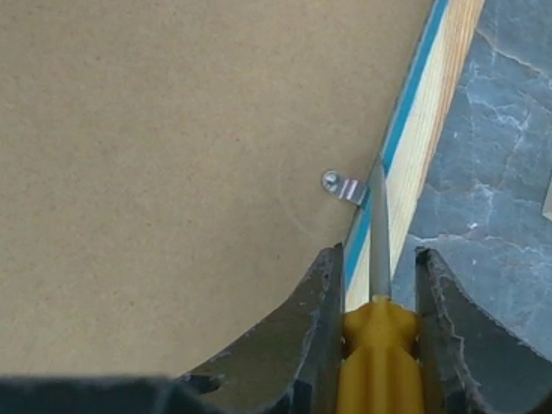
Query: Along the viewing direction, how far away is the spot at (233, 87) (inches)?
Result: Roughly 8.1 inches.
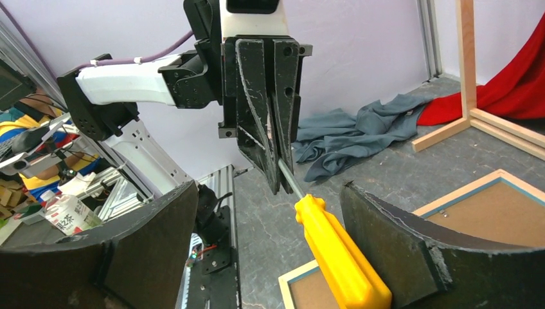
Query: Along the viewing direction, how far away is the spot at (346, 31) (inches)?
Result: Roughly 31.2 inches.
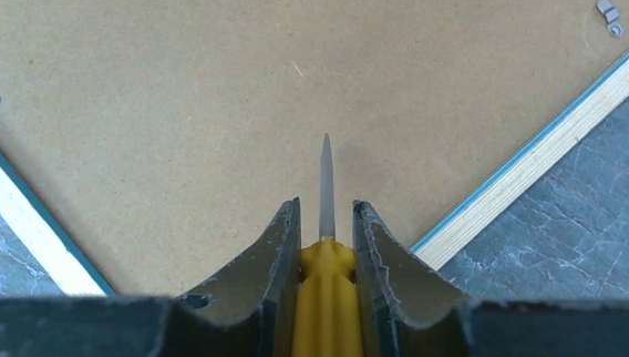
Query: Along the viewing direction, how far away is the spot at (356, 264) (inches)?
Result: Roughly 4.5 inches.
